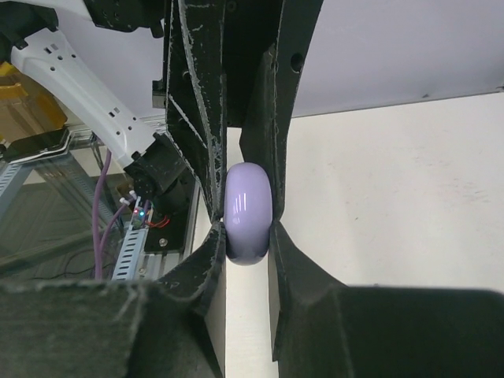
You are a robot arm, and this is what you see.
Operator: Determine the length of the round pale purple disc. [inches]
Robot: 1.8 inches
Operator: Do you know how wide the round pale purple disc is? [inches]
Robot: 0.8 inches
